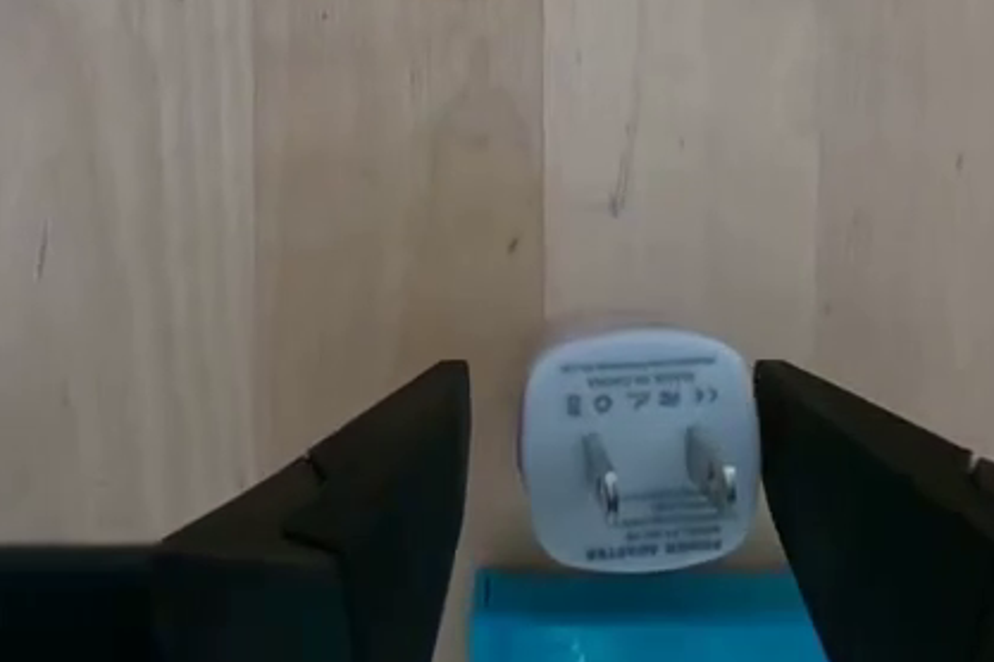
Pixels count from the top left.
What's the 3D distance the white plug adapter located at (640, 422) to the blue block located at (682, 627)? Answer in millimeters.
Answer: 43 millimeters
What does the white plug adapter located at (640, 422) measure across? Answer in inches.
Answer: 1.1 inches
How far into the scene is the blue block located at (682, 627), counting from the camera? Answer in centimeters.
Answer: 11.5 centimeters
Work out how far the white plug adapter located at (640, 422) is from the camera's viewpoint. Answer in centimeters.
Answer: 9.2 centimeters
